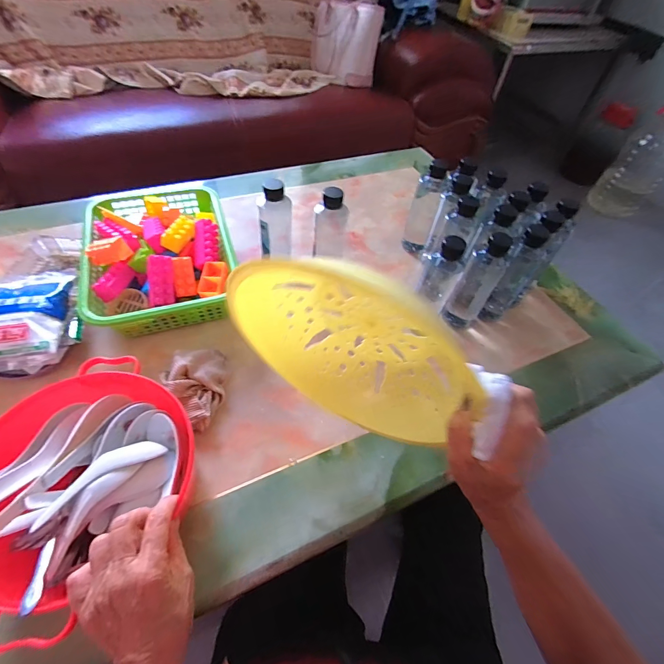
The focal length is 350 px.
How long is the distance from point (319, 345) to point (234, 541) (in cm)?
24.5

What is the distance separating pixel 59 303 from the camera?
505 mm

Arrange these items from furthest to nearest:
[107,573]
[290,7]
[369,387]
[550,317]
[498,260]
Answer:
[290,7]
[550,317]
[498,260]
[369,387]
[107,573]

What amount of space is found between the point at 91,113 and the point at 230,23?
638 millimetres

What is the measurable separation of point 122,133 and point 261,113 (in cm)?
43.8

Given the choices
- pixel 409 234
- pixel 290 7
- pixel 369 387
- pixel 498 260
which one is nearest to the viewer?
pixel 369 387

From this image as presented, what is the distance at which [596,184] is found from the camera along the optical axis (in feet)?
5.271

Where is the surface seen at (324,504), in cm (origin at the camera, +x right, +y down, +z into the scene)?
(-0.9, 21.1, 42.4)

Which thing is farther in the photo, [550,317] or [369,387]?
[550,317]

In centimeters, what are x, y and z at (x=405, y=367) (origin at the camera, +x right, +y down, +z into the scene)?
(8.1, 3.9, 38.1)

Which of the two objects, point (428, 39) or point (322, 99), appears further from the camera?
point (428, 39)

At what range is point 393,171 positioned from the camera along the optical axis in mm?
890

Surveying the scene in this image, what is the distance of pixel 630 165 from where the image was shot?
148.8 cm

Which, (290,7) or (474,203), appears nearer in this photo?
(474,203)

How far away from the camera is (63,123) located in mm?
1071

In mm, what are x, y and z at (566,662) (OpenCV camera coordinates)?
(191, 270, 284)

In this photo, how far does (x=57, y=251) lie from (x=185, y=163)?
730mm

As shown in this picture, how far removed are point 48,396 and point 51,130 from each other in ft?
3.569

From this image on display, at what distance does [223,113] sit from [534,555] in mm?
1366

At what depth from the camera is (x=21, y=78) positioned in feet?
3.632

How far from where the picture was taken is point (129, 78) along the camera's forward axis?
1235 mm

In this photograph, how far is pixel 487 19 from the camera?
148.6 centimetres

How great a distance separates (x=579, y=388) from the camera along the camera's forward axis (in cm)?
55.6
